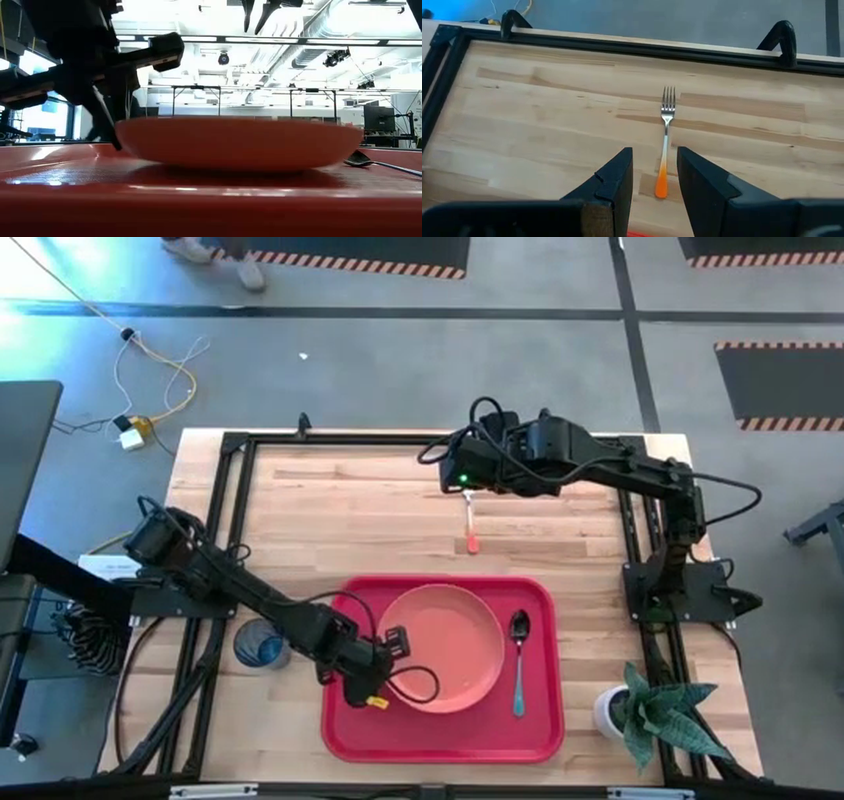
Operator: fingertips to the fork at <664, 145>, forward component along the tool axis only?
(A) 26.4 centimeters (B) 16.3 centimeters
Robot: (A)
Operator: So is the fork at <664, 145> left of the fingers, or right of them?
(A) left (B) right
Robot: (B)
